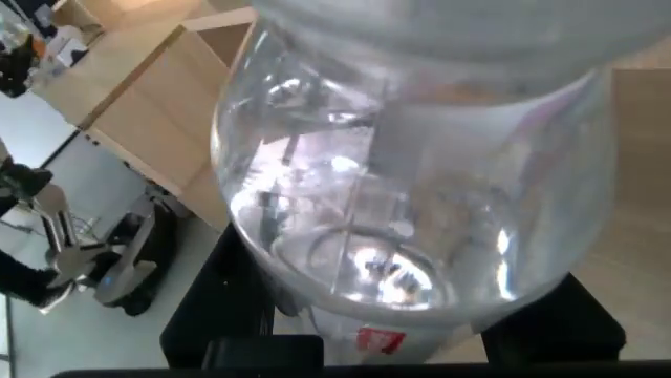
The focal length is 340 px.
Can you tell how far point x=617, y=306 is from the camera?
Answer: 0.288 meters
